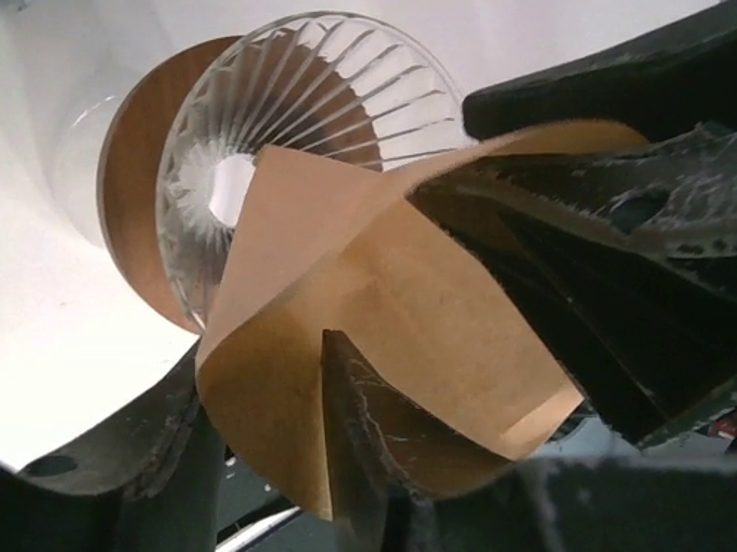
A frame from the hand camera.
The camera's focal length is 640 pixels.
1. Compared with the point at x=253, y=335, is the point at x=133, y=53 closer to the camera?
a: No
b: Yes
a
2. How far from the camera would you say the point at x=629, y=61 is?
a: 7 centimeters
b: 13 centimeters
b
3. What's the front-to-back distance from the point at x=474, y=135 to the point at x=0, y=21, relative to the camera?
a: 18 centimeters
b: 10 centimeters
b
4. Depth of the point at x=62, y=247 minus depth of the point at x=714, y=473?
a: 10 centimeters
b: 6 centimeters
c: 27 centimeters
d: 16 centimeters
c
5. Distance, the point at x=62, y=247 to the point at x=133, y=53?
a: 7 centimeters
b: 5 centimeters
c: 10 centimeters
c
